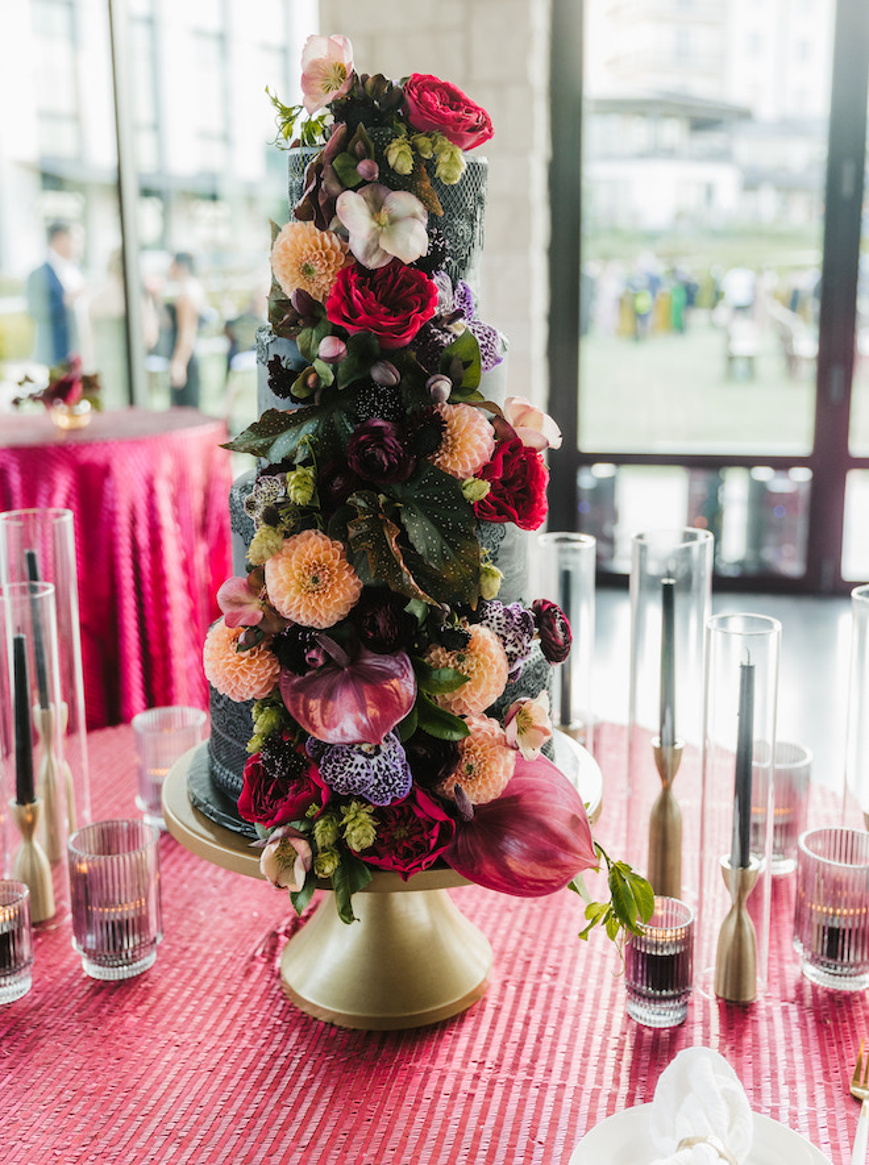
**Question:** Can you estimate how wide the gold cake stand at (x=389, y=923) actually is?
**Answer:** Approximately 0.27 m

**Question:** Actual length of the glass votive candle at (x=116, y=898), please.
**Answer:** Approximately 0.12 m

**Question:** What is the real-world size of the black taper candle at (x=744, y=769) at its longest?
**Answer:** Approximately 0.15 m

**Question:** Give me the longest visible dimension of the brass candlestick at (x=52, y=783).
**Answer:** Approximately 0.13 m

